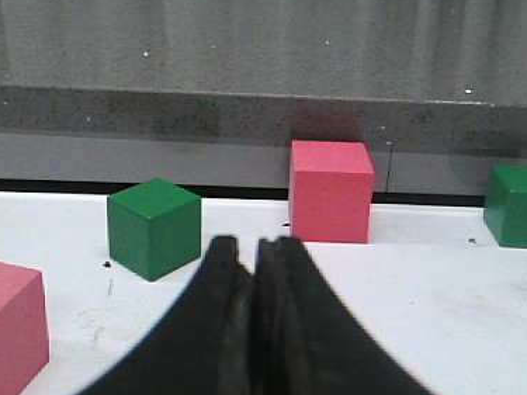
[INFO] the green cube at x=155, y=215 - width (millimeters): 64
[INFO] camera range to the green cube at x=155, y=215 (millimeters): 460
